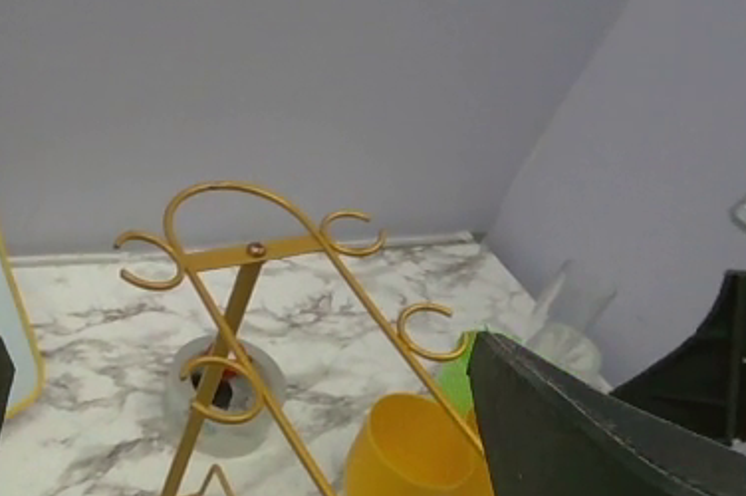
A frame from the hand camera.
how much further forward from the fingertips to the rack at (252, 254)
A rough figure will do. about 16 centimeters
